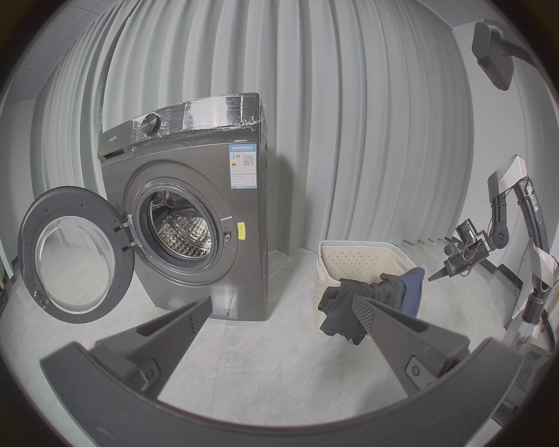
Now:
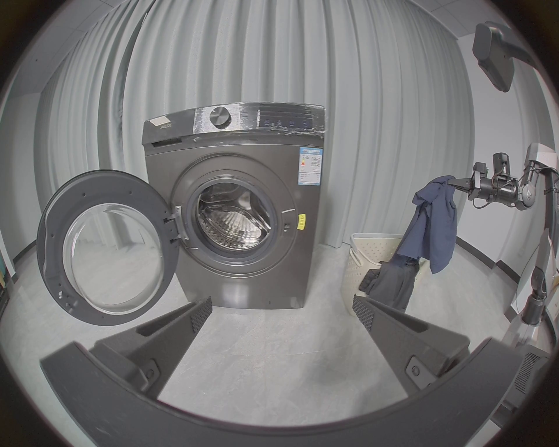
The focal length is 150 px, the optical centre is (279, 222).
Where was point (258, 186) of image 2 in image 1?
[192, 193]
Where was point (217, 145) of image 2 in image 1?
[152, 152]
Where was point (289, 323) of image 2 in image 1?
[249, 336]
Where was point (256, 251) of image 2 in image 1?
[203, 261]
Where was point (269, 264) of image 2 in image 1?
[217, 275]
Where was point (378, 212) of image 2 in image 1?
[364, 215]
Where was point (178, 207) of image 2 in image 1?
[129, 215]
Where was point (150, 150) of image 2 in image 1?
[104, 162]
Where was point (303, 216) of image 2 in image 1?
[242, 224]
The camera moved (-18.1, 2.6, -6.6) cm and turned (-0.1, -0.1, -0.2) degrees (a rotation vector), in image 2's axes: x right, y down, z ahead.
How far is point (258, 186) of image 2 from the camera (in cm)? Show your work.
In image 1: (192, 193)
Lens distortion: too large to triangulate
Depth ~ 45.4 cm
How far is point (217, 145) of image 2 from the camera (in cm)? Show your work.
In image 1: (152, 152)
Lens distortion: too large to triangulate
Depth ~ 38.8 cm
